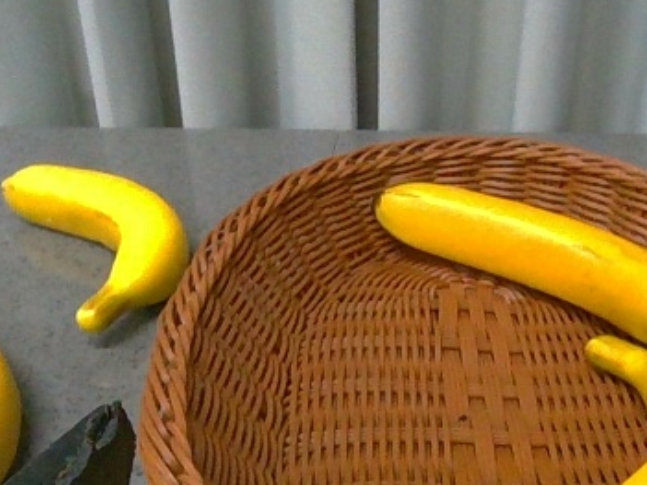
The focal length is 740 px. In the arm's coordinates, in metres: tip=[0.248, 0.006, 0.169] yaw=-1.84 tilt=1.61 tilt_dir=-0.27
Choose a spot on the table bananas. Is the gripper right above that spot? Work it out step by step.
Table bananas: at (117, 222)
Where the gripper would land: below the image
Error right in the image ≈ -0.141 m
Error up in the image ≈ 0.297 m
Image right, in the arm's axes = (cos(yaw), sin(yaw)) = (cos(-1.84), sin(-1.84)) = (-0.266, -0.964)
Image up, in the arm's axes = (-sin(yaw), cos(yaw)) = (0.964, -0.266)
Move = error right × image right + error up × image up = -0.141 × (-0.266, -0.964) + 0.297 × (0.964, -0.266) = (0.324, 0.057) m
New position = tip + move = (0.248, 0.006) + (0.324, 0.057) = (0.572, 0.063) m
Distance to move = √(0.324² + 0.057²) = 0.329 m
Lined up (within 0.02 m)? 0.329 ≥ 0.02, so no
